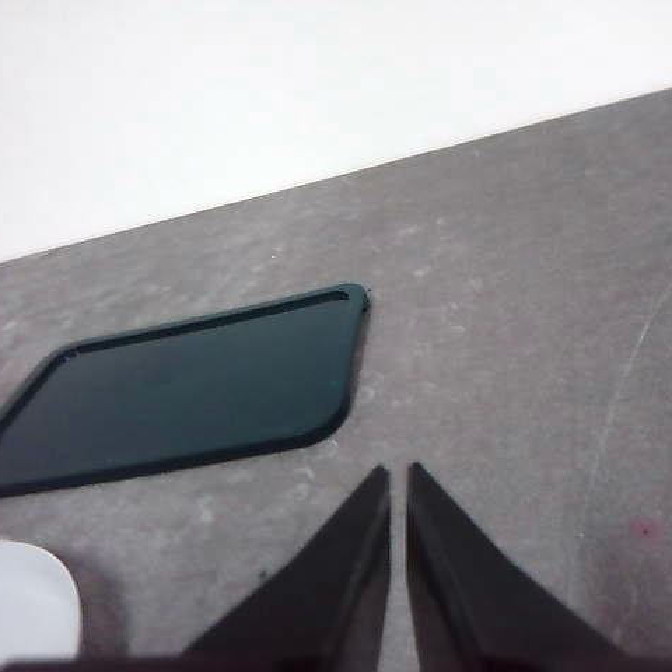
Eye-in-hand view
To point the jaws dead-on at the white plate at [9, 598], how much should they move horizontally and vertically in the gripper's frame (meters)?
Answer:
left 0.182 metres / down 0.152 metres
Project the fingertip-to-white plate vector onto the approach axis: how long is it (meters)?
Answer:
0.129 metres
